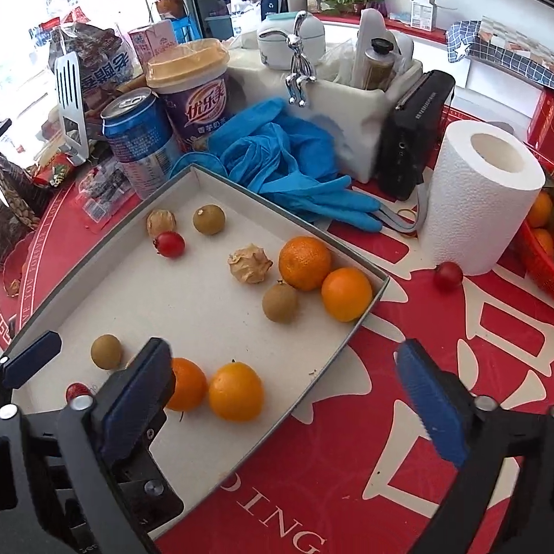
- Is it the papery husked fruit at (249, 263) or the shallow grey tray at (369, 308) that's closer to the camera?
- The shallow grey tray
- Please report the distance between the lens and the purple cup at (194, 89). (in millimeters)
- 222 mm
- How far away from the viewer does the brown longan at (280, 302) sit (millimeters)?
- 188 mm
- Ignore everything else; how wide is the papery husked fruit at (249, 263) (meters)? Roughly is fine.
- 0.03 m
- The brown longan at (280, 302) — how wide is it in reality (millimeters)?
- 25 mm
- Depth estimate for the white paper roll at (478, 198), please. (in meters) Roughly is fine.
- 0.15 m
